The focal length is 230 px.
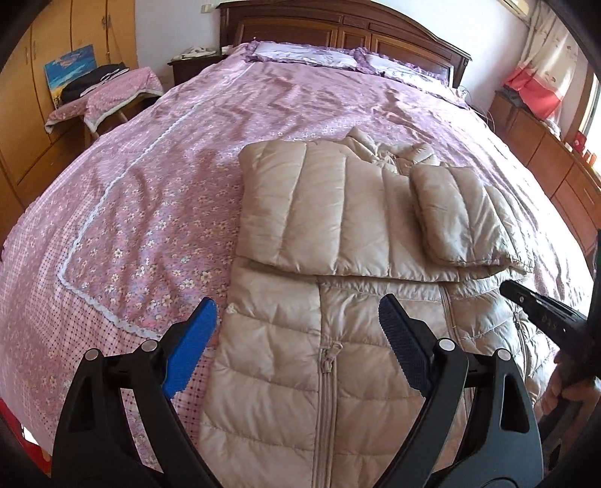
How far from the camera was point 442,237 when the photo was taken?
0.184 m

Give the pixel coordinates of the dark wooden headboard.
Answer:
[338, 29]

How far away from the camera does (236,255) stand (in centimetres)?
20.3

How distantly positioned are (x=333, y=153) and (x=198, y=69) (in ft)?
5.355

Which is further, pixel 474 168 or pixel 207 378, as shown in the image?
pixel 474 168

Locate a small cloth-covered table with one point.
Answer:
[109,98]

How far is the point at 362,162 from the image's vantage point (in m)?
0.252

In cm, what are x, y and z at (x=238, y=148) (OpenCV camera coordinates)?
(-9.6, -15.1, 34.3)

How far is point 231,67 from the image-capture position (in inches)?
32.50

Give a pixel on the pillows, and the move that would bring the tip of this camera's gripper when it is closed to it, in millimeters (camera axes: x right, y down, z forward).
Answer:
(319, 56), offset (132, -1150, 922)

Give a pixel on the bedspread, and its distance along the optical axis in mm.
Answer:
(131,233), 224 mm

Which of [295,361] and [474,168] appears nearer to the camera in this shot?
[295,361]

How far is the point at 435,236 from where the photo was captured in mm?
186

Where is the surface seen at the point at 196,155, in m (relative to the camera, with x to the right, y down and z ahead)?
(-0.168, -0.141, 0.335)

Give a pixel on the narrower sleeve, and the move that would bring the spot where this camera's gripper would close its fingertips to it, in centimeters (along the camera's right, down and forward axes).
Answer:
(455, 214), offset (15.7, -6.1, 5.9)

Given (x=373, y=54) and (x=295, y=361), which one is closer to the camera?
(x=295, y=361)

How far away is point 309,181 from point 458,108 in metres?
1.515

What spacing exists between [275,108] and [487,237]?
1.746ft

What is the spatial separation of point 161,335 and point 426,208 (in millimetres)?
270

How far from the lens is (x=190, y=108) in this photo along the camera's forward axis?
0.505 metres

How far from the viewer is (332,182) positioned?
228 millimetres

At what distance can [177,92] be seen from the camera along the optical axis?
62.6 cm

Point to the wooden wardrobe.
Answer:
(22,94)
